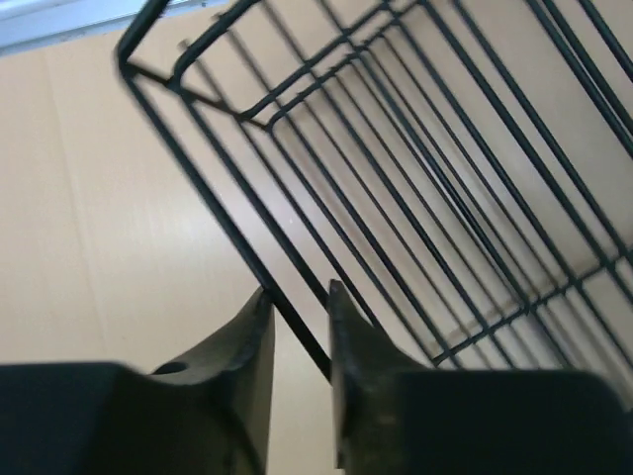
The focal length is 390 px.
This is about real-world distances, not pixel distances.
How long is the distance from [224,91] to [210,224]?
102 mm

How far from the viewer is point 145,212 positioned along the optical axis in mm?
321

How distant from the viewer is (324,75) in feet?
0.876

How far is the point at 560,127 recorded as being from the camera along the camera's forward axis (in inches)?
10.03

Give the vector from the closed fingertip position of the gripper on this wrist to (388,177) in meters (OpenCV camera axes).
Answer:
(0.053, -0.062, 0.118)

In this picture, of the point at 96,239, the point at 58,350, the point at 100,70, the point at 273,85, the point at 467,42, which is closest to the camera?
the point at 467,42

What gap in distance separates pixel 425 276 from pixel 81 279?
0.967ft

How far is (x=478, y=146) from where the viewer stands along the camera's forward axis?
265mm

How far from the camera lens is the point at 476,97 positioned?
10.27 inches

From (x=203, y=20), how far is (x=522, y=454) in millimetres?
331

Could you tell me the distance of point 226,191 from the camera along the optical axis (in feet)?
0.997

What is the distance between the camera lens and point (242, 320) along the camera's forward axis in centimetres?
10.2

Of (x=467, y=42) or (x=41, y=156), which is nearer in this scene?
(x=467, y=42)

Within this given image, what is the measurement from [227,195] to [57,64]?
0.180m

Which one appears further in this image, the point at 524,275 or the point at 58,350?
the point at 58,350

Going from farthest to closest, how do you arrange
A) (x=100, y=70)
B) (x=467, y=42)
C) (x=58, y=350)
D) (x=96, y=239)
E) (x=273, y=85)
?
(x=58, y=350), (x=96, y=239), (x=100, y=70), (x=273, y=85), (x=467, y=42)

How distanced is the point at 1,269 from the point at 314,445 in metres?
0.327

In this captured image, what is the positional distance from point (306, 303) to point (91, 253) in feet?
0.637

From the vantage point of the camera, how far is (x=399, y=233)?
28.5 cm

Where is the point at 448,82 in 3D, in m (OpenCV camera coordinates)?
(0.088, -0.107, 0.262)

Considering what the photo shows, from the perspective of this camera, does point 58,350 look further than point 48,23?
Yes

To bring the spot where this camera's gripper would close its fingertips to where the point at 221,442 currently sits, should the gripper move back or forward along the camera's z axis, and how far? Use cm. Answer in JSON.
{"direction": "back", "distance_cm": 8.8}

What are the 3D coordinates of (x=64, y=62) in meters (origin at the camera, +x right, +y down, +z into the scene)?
(-0.206, -0.144, 0.314)

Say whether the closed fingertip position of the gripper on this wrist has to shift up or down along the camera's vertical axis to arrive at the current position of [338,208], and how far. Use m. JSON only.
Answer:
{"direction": "up", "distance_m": 0.043}

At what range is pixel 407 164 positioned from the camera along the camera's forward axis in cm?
27.6

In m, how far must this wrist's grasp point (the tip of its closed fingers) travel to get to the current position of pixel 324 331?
0.166

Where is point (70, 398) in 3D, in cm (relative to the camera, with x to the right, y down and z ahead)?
(-2.0, 1.3, 3.2)
